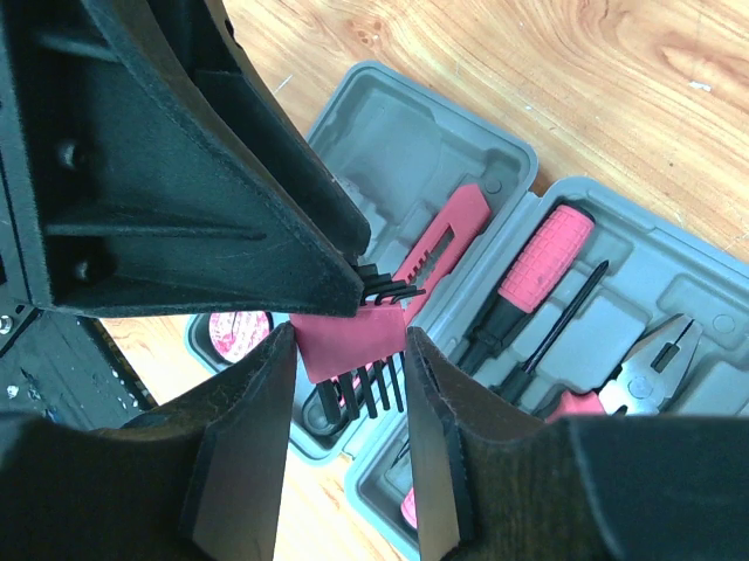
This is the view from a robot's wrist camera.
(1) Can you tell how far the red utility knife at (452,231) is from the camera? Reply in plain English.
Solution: The distance between the lens and the red utility knife at (452,231) is 24.2 cm.
